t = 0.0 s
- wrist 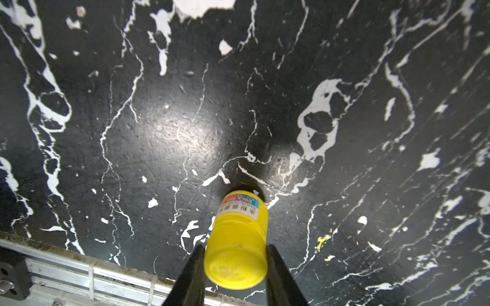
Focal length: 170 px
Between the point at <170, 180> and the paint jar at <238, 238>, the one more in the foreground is the paint jar at <238, 238>.
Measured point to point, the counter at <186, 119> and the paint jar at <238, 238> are 2.6 in apart.
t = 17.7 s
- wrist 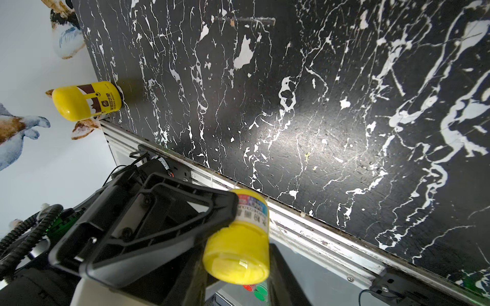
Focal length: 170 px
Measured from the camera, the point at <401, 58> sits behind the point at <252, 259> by 3.7 in.
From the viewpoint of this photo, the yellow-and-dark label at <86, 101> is 15.4 in away.
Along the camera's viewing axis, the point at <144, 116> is 17.1 in out.
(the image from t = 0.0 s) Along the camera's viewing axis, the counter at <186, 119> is 3.9 in out.
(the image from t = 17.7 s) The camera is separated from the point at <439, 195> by 7.7 in.
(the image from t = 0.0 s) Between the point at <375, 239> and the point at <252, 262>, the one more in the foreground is the point at <252, 262>.
